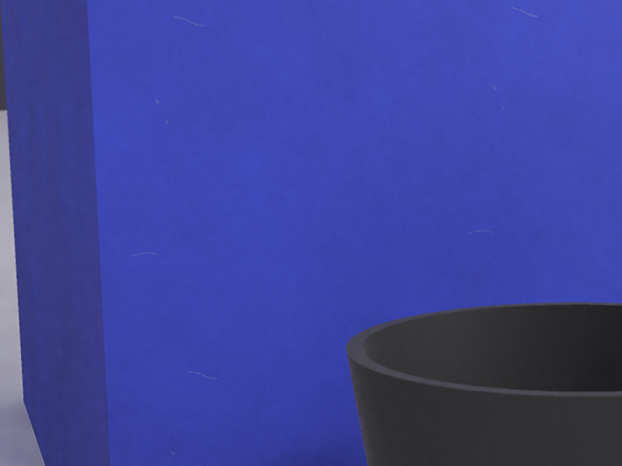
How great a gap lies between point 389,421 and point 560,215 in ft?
0.34

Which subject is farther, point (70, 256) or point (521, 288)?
point (70, 256)

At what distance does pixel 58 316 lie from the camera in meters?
0.43

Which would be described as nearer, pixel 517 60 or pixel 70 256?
pixel 517 60

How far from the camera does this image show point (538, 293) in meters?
0.35

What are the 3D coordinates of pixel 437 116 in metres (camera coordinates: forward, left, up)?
(0.340, -0.029, 0.027)

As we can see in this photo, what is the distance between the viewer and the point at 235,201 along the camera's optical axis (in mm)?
330

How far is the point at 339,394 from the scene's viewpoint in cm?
34.2

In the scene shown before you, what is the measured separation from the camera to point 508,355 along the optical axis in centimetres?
32.3

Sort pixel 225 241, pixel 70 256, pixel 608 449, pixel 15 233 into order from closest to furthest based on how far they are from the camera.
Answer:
1. pixel 608 449
2. pixel 225 241
3. pixel 70 256
4. pixel 15 233

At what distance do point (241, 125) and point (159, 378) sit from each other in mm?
59

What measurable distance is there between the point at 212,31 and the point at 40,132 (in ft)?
0.48

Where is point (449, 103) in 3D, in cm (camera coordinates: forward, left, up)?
(34.1, -3.2, 3.0)

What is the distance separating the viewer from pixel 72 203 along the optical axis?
37.3 centimetres

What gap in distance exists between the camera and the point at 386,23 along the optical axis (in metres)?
0.33

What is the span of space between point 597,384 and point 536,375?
0.01 metres

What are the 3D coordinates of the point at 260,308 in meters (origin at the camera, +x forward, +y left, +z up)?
(0.334, 0.011, -0.017)

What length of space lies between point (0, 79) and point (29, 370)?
3.49 meters

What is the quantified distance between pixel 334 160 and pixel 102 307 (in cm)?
6.2

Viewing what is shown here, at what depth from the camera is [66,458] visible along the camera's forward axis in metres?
0.44

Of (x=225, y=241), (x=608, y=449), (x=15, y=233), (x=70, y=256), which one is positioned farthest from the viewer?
(x=15, y=233)

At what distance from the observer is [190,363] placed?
0.33 meters

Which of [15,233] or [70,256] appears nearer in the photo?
[70,256]
